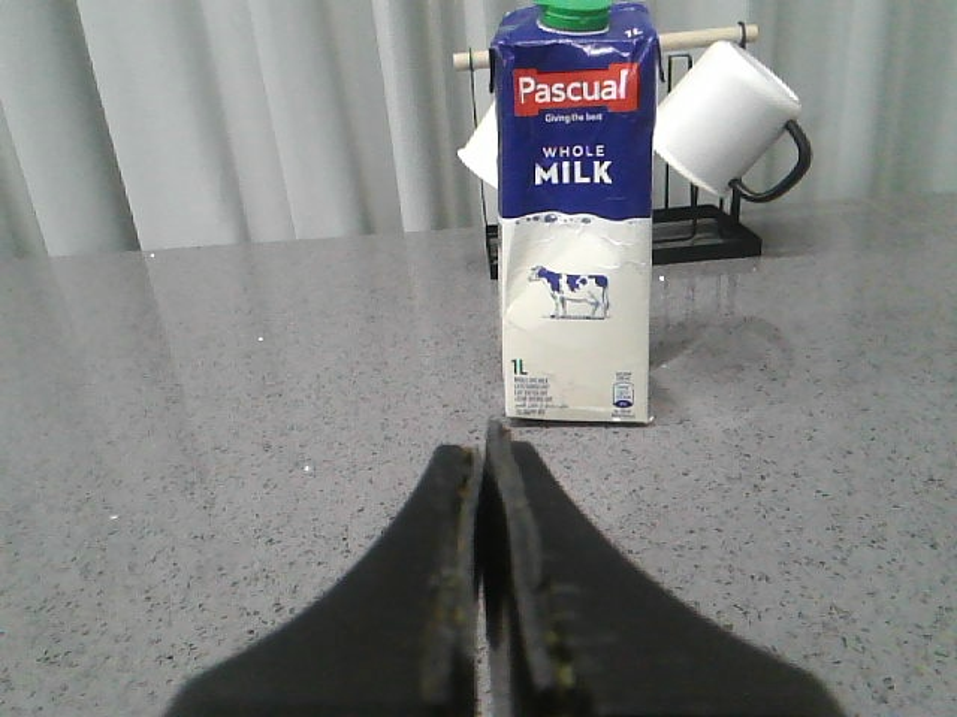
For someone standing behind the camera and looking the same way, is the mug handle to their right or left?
right
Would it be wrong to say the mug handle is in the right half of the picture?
no
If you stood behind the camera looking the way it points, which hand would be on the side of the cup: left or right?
right
